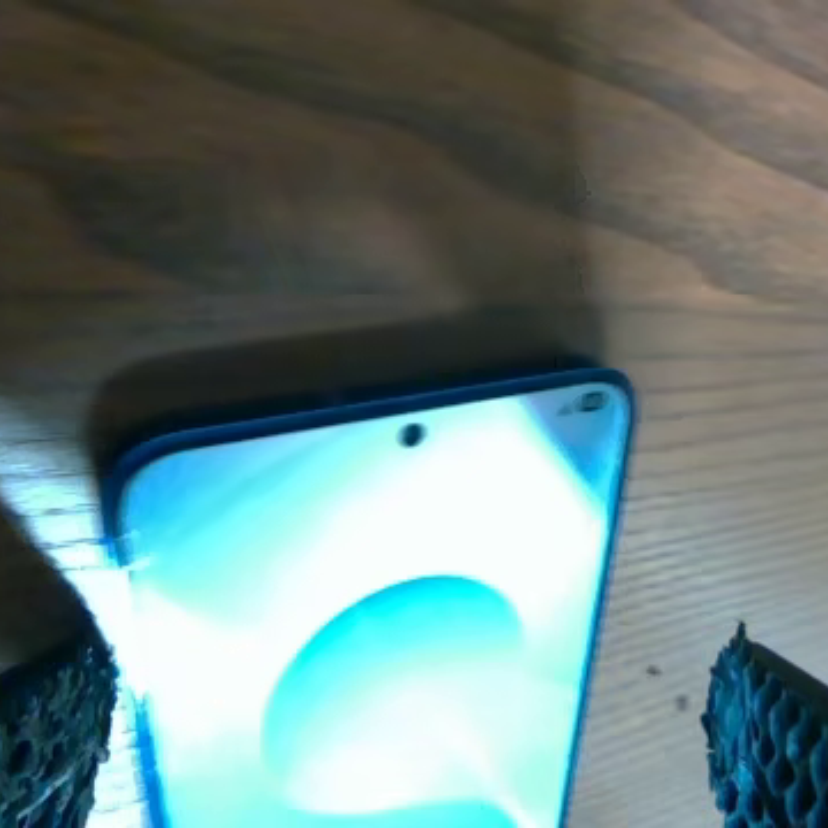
- Verify: TCP axis passes within 30mm of the phone at <364, 541>.
- Yes.
- Along the direction of approach, how far does the phone at <364, 541> lie ahead of the tips? Roughly is fine.
- 10mm.
